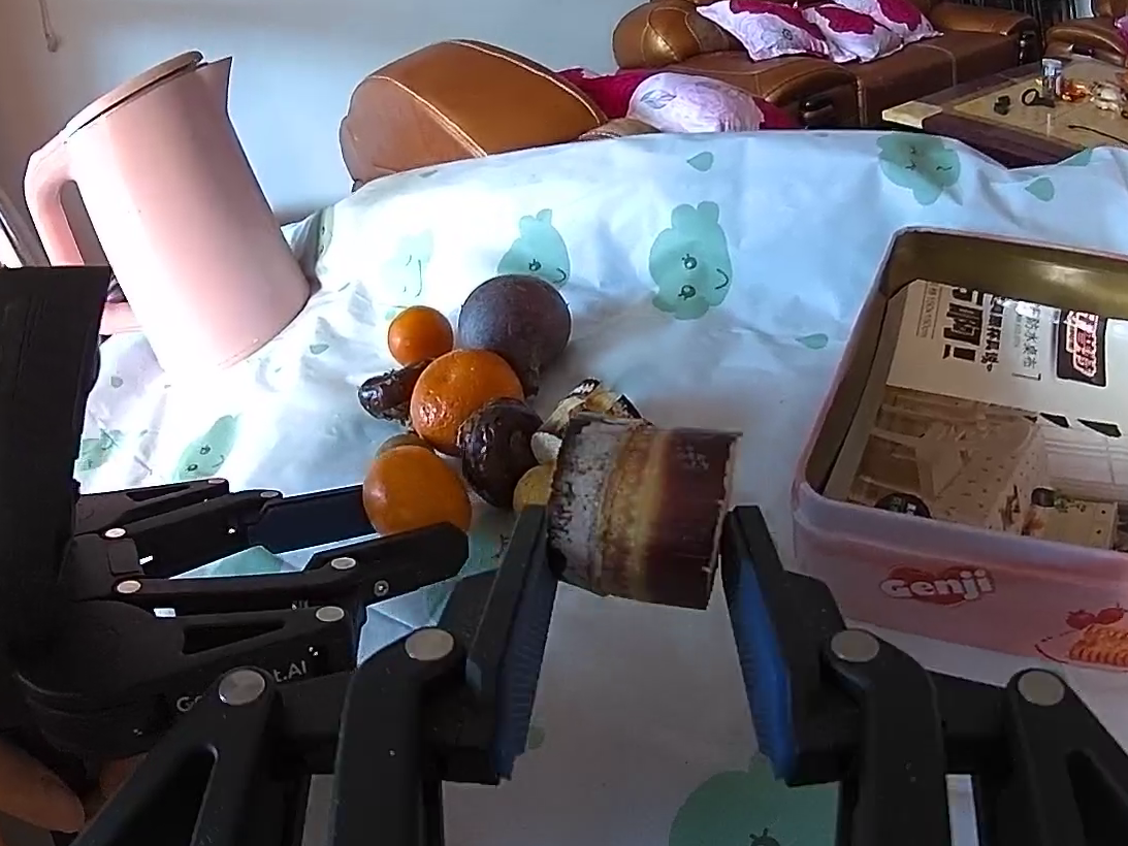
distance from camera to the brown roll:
4.2 in
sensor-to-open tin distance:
4.4 in
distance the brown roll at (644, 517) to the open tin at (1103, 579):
4.3 in
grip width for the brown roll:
1.2 in
